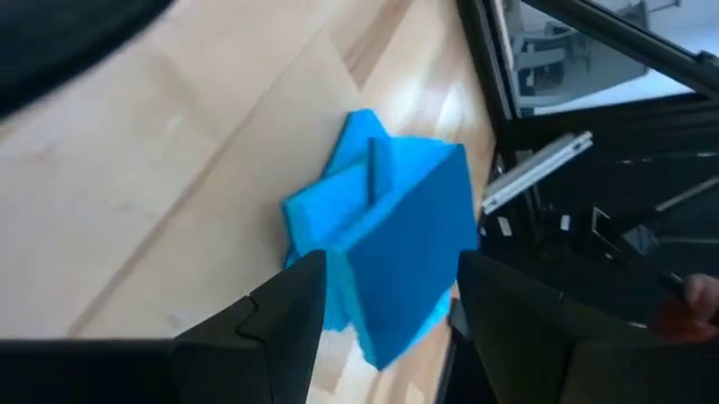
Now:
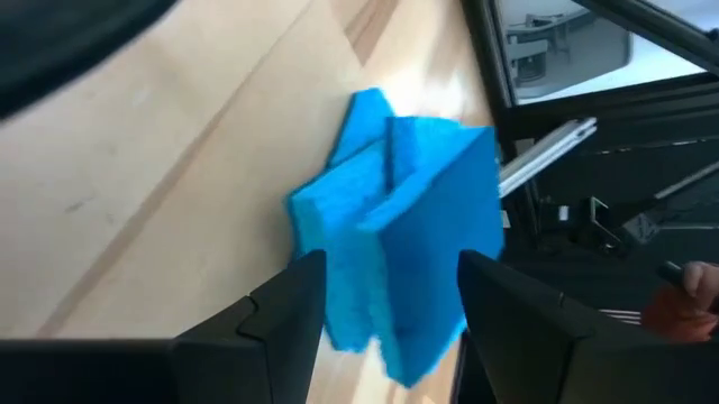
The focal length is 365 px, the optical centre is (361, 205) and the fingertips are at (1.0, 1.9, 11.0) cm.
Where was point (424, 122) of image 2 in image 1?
[403, 142]
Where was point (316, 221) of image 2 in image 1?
[306, 224]
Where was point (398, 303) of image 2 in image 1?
[372, 301]
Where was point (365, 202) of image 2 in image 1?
[351, 210]
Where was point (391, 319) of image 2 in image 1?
[365, 315]
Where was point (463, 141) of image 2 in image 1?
[436, 160]
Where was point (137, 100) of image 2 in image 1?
[168, 125]
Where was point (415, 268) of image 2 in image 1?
[388, 272]
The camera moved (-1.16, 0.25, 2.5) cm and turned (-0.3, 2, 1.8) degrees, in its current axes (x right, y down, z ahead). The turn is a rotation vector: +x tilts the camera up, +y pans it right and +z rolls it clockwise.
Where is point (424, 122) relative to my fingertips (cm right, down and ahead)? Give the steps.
In image 1: (403, 142)
Lens distortion: small
With the camera's turn undone = (403, 142) rotated by (0.3, -2, -1.8) degrees = (388, 139)
Shift in x = 388 - 424 = -36 px
Pixels from centre = 388 - 361 = 27 px
Depth = (focal length × move right - pixels from centre × move ahead) / shift = (365 × (-1.16) - 27 × 2.5) / (-36) = (-423.4 - 67.5) / (-36) = -490.9 / (-36) = 13.6 cm
Right of the camera = (x - centre x) × depth / focal length = (424 - 361) × 13.6 / 365 = 2.3 cm
Down from the camera = (y - centre y) × depth / focal length = (122 - 205) × 13.6 / 365 = -3.1 cm
Offset = (right, down, depth) - fingertips = (2.3, -3.1, 13.6) - (1.0, 1.9, 11.0) = (1.3, -5.0, 2.6) cm
Between the fingers? no
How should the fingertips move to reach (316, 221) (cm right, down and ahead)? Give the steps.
In image 1: (306, 224)
Lens distortion: small
With the camera's turn undone = (306, 224) rotated by (0.3, -2, -1.8) degrees = (294, 224)
Shift in x = 294 - 316 = -22 px
Pixels from centre = 294 - 361 = -67 px
Depth = (focal length × move right - pixels from centre × move ahead) / shift = (365 × (-1.16) - (-67) × 2.5) / (-22) = (-423.4 - (-167.5)) / (-22) = -255.9 / (-22) = 11.6 cm
Right of the camera = (x - centre x) × depth / focal length = (316 - 361) × 11.6 / 365 = -1.4 cm
Down from the camera = (y - centre y) × depth / focal length = (221 - 205) × 11.6 / 365 = 0.5 cm
Offset = (right, down, depth) - fingertips = (-1.4, 0.5, 11.6) - (1.0, 1.9, 11.0) = (-2.4, -1.4, 0.6) cm
Between the fingers? maybe
